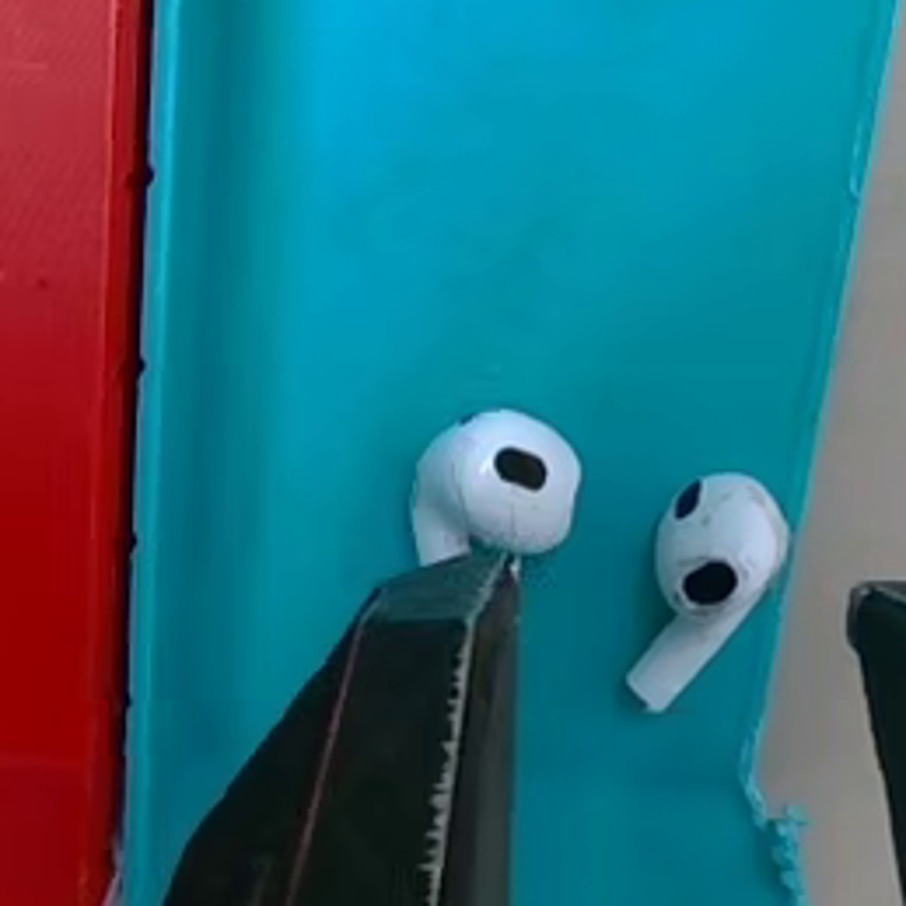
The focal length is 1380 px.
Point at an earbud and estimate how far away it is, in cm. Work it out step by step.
Pixel: (725, 540)
Endpoints: (656, 559), (740, 622)
Size in the image = sqrt((740 - 656)^2 + (622 - 559)^2) = 105 px
Physical size: about 1.1 cm
Depth = focal length * physical size / size in the image = 1380 * 1.1 / 105 = 14.5 cm
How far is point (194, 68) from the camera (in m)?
0.121
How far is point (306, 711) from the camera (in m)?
0.073
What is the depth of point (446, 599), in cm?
8.4
